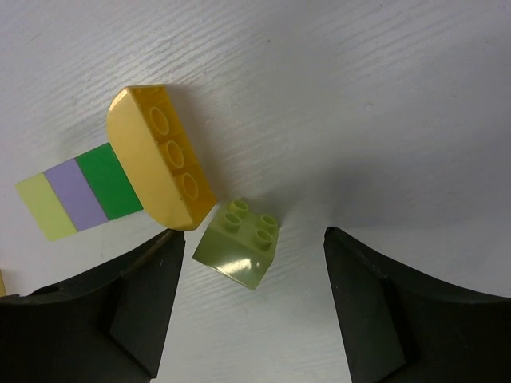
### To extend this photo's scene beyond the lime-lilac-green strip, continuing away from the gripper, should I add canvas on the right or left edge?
left

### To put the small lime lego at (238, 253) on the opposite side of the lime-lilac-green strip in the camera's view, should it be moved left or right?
left

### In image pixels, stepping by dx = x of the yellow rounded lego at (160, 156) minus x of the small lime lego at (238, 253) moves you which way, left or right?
left

